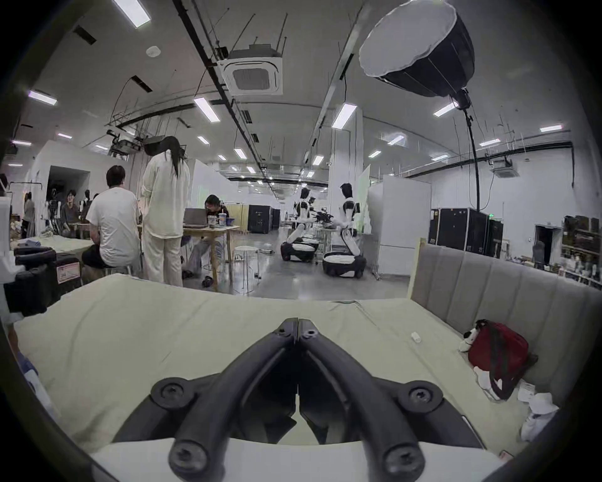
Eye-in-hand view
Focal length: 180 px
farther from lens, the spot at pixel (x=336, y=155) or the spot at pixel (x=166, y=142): the spot at pixel (x=336, y=155)
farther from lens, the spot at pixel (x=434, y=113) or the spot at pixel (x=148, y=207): the spot at pixel (x=434, y=113)
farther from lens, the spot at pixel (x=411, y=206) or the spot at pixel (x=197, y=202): the spot at pixel (x=197, y=202)
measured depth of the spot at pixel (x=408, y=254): 2.77 metres
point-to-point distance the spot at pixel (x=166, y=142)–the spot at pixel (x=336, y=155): 5.39 metres
